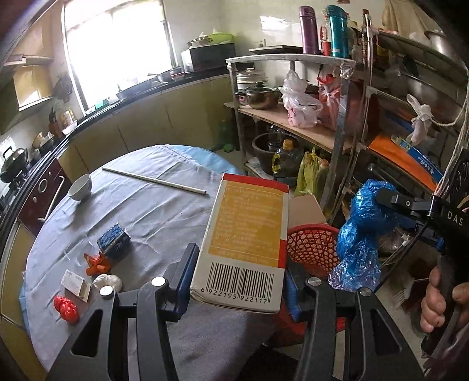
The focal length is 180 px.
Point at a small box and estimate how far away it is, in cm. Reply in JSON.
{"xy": [240, 269], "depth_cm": 8.4}
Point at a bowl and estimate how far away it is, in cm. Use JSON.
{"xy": [80, 189], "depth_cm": 43.8}
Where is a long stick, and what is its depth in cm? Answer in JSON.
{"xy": [110, 170], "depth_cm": 58.8}
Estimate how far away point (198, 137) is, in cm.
154.2
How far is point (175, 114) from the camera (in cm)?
130.8
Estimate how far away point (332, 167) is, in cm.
53.8
